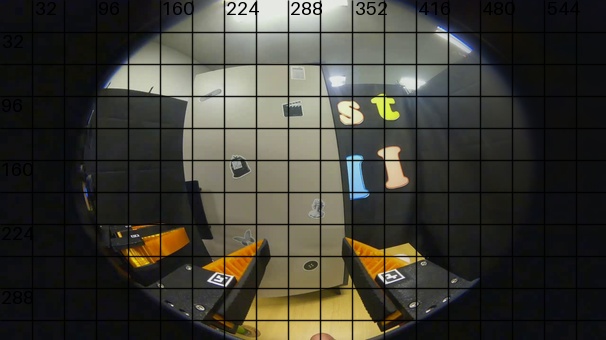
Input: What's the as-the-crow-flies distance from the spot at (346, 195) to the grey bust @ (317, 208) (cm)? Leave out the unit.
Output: 8.0
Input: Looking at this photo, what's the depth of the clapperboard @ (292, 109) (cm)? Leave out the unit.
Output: 32.3
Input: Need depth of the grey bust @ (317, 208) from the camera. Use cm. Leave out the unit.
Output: 33.4
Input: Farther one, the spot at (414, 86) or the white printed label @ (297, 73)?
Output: spot at (414, 86)
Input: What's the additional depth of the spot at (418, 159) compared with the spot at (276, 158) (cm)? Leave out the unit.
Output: 49.7
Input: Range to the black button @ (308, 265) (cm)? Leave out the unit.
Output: 33.0
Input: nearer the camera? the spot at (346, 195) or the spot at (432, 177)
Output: spot at (346, 195)
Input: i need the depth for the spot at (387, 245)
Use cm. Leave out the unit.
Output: 78.2
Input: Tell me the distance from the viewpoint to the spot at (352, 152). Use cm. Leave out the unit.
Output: 94.8
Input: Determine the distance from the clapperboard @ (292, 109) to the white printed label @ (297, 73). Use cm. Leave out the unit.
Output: 13.7
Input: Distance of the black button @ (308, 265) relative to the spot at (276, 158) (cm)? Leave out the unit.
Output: 32.3
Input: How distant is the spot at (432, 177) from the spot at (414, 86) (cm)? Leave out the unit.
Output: 93.1
